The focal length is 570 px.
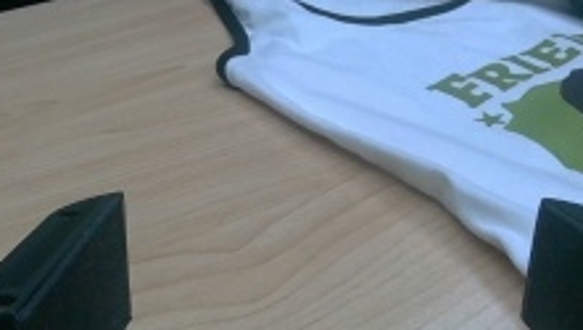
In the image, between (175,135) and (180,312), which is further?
(175,135)

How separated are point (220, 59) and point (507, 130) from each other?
5.92 inches

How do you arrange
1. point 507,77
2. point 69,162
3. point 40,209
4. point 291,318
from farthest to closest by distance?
point 507,77, point 69,162, point 40,209, point 291,318

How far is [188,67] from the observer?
325 mm

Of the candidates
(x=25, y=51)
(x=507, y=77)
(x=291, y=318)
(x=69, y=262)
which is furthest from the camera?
(x=25, y=51)

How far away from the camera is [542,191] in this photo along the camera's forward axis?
0.202 m

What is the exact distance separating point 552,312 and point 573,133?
0.530 feet

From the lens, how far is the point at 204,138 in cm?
25.8

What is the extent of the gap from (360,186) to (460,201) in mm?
39

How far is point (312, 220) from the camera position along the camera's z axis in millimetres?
205

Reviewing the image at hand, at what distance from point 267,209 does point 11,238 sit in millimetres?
96

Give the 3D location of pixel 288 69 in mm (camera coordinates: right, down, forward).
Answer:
(-2, -49, 297)

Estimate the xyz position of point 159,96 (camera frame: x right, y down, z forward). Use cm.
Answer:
(-6.9, -3.6, 29.8)

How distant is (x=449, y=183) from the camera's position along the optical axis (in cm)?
20.3

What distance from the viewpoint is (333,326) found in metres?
0.164

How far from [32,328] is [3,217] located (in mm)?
175

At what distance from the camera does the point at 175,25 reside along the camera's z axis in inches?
15.20

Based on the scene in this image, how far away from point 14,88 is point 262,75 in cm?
14.7

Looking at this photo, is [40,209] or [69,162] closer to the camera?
[40,209]

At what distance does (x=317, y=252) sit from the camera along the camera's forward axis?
190mm

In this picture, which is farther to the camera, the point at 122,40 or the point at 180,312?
the point at 122,40

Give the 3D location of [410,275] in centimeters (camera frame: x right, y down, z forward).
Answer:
(3.7, 3.5, 17.8)

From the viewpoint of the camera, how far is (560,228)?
9.2 centimetres
